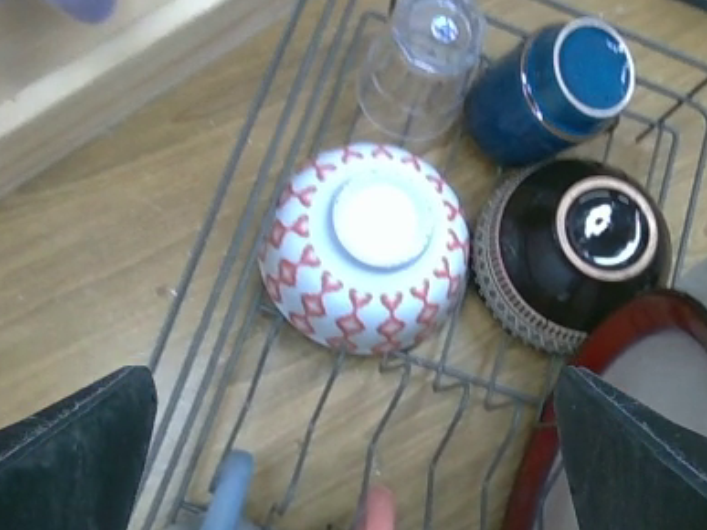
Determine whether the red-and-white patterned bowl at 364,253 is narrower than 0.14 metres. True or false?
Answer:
true
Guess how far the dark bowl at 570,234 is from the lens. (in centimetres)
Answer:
I'd estimate 35.4 centimetres.
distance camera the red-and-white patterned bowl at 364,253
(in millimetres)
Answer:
Depth: 340 millimetres.
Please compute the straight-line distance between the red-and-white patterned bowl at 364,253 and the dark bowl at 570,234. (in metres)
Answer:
Around 0.103 metres, point to point.
